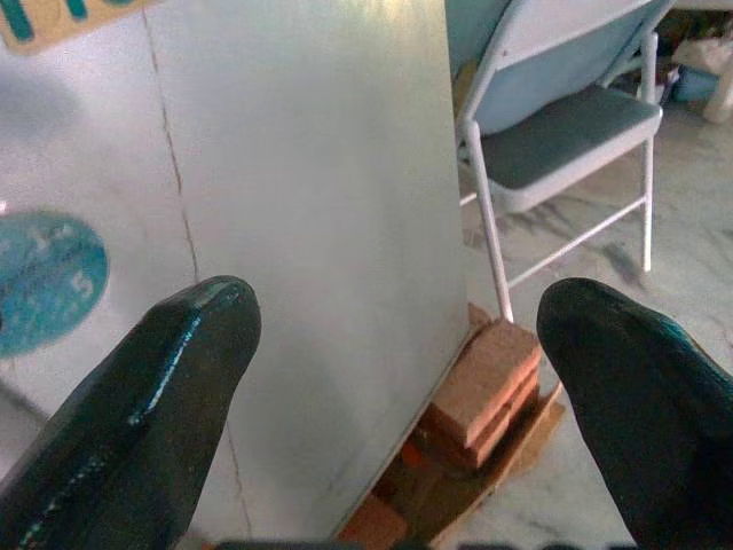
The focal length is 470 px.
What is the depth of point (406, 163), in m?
0.464
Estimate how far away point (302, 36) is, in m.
0.319
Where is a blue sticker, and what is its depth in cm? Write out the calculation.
Pixel: (54, 268)
Edges: (54, 212), (54, 338)
Span in pixels = 338 - 212 = 126 px
Actual span ~ 6.9 cm
Depth = focal length * actual span / span in pixels = 470 * 6.9 / 126 = 25.7 cm
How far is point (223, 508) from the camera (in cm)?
39.9
